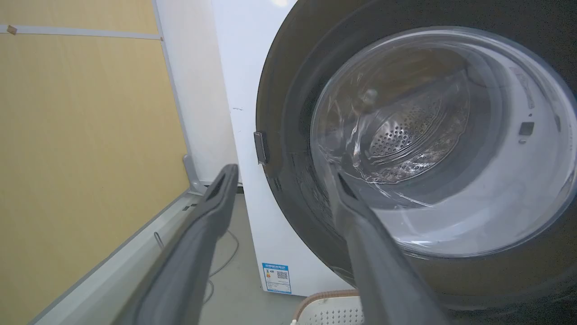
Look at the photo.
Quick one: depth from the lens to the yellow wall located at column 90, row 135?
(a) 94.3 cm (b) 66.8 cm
b
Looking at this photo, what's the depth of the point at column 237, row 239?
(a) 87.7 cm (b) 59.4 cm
a
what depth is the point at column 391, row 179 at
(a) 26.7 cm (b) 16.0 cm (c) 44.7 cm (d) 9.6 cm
c
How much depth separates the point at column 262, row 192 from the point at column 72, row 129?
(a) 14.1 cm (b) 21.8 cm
a
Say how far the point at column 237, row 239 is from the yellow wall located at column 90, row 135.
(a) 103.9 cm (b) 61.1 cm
b
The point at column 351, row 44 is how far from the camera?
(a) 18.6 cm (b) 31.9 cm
b
